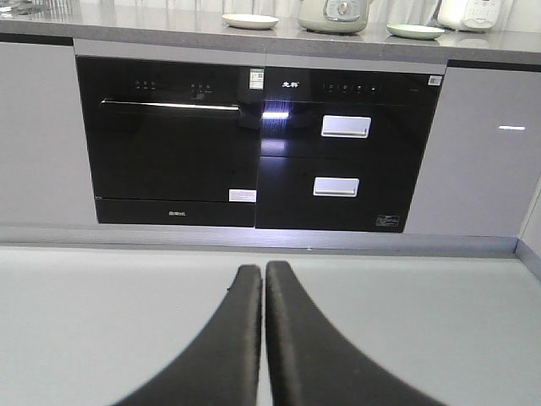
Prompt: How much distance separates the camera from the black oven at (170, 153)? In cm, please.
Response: About 144.4 centimeters.

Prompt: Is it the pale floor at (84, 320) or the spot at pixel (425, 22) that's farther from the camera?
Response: The spot at pixel (425, 22).

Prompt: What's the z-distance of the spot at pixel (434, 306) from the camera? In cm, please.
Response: About 143.6 centimeters.

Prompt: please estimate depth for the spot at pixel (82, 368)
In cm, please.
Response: About 113.3 centimeters.

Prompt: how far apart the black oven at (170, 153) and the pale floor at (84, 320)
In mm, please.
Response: About 589 millimeters.

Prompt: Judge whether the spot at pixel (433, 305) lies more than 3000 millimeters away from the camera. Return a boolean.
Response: False

